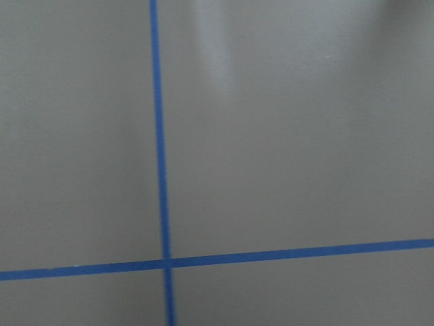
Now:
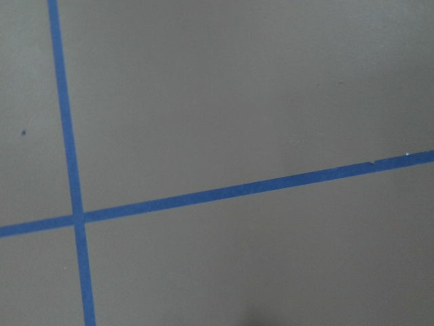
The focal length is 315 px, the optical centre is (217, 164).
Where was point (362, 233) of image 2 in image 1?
[107, 317]
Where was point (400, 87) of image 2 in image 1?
[151, 203]
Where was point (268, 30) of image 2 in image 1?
[63, 150]
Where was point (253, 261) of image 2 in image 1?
out of view
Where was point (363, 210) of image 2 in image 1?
[110, 298]
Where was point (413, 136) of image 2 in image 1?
[155, 242]
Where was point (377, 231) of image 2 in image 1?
[118, 315]
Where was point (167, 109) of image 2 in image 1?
out of view
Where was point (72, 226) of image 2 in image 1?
out of view
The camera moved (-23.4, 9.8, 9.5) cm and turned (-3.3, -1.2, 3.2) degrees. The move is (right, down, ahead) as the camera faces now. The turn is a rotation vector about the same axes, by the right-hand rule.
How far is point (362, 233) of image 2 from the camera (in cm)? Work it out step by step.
In image 1: (107, 317)
Lens distortion: small
With the camera's turn undone = (107, 317) rotated by (3.3, 1.2, -3.2) degrees = (125, 300)
Shift in x = 125 − 362 = -237 px
Pixels from centre = 125 − 217 = -92 px
Depth = (focal length × move right − pixels from centre × move ahead) ÷ shift = (315 × (-23.4) − (-92) × 9.5) ÷ (-237) = (-7371 − (-874)) ÷ (-237) = -6497 ÷ (-237) = 27.4 cm
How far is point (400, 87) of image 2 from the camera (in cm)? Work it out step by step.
In image 1: (151, 203)
Lens distortion: small
With the camera's turn undone = (151, 203) rotated by (3.3, 1.2, -3.2) degrees = (160, 188)
Shift in x = 160 − 400 = -240 px
Pixels from centre = 160 − 217 = -57 px
Depth = (focal length × move right − pixels from centre × move ahead) ÷ shift = (315 × (-23.4) − (-57) × 9.5) ÷ (-240) = (-7371 − (-541.5)) ÷ (-240) = -6829.5 ÷ (-240) = 28.5 cm
